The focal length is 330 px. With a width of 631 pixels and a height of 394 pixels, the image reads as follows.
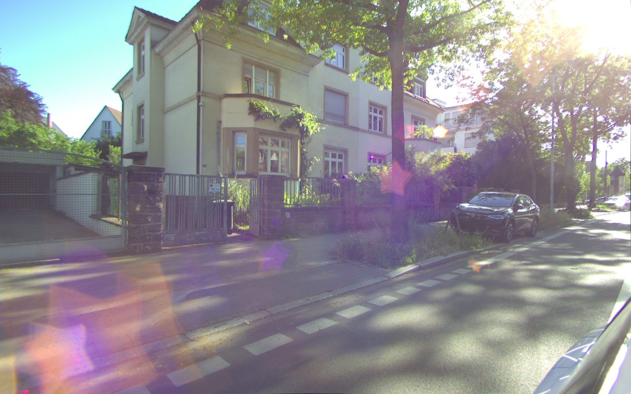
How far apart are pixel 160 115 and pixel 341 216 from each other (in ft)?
35.3

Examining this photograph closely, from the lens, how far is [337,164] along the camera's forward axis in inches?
742

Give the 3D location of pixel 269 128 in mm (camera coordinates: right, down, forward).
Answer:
(-1772, -2636, 13856)

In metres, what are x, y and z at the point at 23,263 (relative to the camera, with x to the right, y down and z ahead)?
(-5.11, 1.21, 5.80)

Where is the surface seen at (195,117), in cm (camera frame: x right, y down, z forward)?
(-482, -303, 1355)

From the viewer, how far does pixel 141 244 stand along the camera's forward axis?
6967mm

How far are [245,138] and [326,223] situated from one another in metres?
5.19

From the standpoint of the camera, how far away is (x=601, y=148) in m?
32.6

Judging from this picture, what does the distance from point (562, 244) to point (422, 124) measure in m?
14.4

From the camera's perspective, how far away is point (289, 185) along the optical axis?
48.2 feet

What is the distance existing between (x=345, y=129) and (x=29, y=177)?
59.4 feet

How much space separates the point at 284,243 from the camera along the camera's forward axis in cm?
847

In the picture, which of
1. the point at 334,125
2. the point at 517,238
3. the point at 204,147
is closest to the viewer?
the point at 517,238

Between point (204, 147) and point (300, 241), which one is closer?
point (300, 241)

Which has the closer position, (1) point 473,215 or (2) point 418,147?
(1) point 473,215

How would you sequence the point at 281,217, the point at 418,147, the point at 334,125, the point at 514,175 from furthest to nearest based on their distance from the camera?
the point at 514,175
the point at 418,147
the point at 334,125
the point at 281,217

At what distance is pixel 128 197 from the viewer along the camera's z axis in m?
6.98

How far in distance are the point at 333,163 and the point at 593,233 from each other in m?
13.2

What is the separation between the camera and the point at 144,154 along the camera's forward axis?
636 inches

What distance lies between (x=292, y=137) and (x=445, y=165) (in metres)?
11.2

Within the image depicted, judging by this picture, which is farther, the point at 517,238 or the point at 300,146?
the point at 300,146

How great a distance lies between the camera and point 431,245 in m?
8.17

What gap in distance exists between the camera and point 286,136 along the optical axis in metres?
14.7
